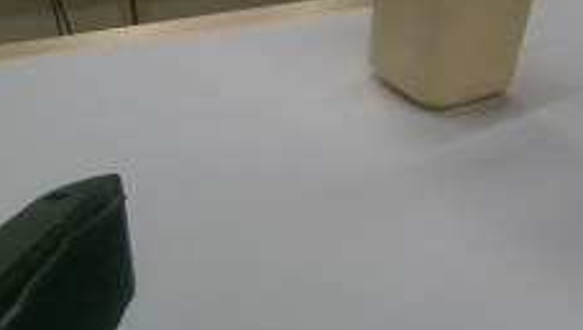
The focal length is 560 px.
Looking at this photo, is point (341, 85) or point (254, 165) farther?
point (341, 85)

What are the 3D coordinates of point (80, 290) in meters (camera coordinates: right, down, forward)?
(-0.028, 0.017, 0.076)

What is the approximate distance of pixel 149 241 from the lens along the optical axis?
0.821 feet

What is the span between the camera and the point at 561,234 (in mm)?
255

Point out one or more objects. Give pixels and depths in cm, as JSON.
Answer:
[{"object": "cup", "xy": [453, 6], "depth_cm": 30.9}]

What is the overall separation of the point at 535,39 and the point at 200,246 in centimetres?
36.1

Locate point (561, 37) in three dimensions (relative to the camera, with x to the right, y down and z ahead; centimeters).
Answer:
(23.9, -11.3, 47.4)

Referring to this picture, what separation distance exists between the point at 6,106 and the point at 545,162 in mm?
323

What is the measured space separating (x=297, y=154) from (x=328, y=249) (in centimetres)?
7.8

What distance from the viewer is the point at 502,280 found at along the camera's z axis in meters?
0.231

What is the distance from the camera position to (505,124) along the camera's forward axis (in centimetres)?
34.3

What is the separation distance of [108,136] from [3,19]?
1243 millimetres

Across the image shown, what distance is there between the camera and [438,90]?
340 mm

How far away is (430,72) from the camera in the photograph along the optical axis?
33.5 centimetres

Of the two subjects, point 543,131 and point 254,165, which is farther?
point 543,131

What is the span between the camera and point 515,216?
0.873 feet

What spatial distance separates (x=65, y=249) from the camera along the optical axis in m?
0.073

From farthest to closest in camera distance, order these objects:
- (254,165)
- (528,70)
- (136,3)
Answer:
1. (136,3)
2. (528,70)
3. (254,165)
